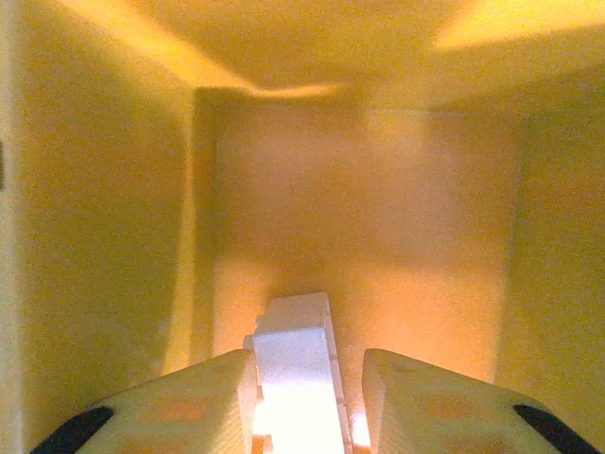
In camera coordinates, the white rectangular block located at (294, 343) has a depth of 9.3 centimeters.
